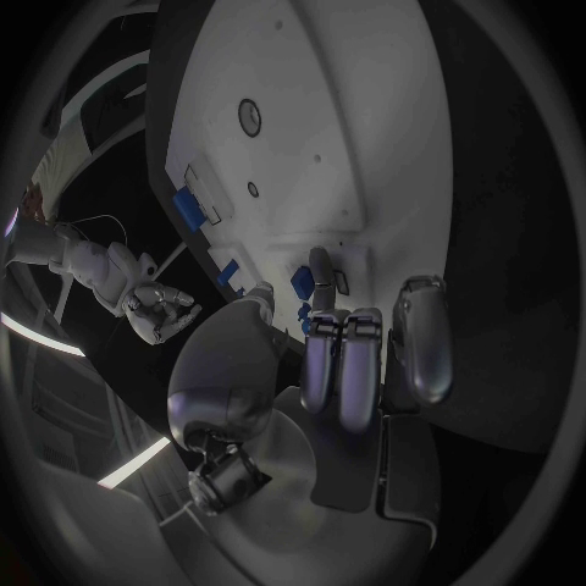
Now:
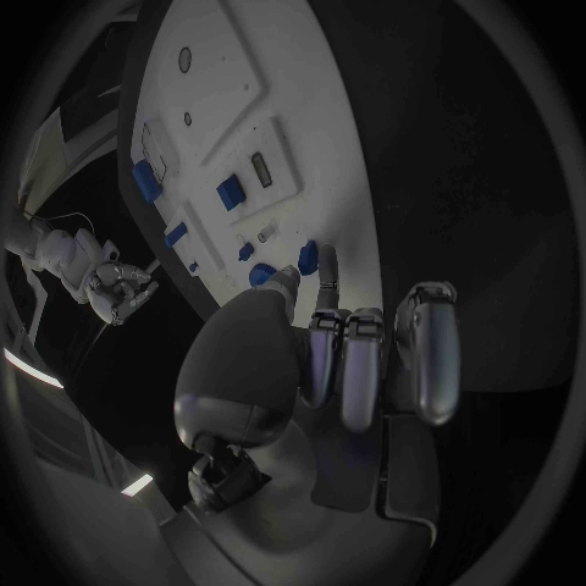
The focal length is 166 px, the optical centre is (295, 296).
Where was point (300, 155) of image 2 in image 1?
[381, 287]
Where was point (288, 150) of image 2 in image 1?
[371, 280]
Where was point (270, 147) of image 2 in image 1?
[355, 275]
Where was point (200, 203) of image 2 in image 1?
[258, 254]
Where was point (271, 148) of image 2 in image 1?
[356, 277]
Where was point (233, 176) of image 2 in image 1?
[308, 270]
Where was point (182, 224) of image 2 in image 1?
[234, 261]
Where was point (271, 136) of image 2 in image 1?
[360, 269]
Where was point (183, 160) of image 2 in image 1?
[240, 212]
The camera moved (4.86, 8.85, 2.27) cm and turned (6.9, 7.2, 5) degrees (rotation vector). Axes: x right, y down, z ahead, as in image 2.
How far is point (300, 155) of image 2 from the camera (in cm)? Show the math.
Same point in image 1: (381, 287)
Lens distortion: too large to triangulate
Depth: about 10.8 cm
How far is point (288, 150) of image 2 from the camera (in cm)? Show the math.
Same point in image 1: (371, 280)
Lens distortion: too large to triangulate
Depth: about 10.7 cm
